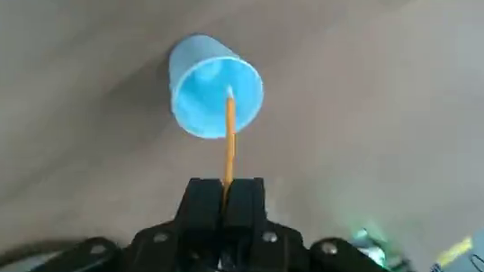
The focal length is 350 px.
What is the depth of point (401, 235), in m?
0.677
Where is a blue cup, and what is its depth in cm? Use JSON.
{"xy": [201, 81], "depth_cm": 35.5}
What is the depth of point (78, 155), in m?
0.354
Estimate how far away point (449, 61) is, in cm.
49.5
